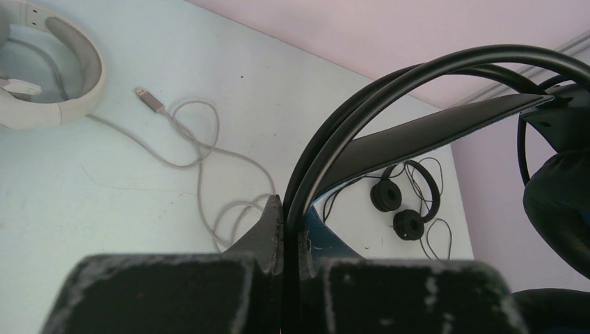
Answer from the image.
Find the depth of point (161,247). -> ~42.8 centimeters
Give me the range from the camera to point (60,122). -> ~37.8 centimeters
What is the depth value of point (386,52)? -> ~72.4 centimeters
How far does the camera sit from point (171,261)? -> ~3.5 centimeters
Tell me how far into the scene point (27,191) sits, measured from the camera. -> ~37.3 centimeters
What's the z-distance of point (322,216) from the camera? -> ~58.2 centimeters
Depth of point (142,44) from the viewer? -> ~51.6 centimeters
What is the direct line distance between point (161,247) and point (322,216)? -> ~28.9 centimeters
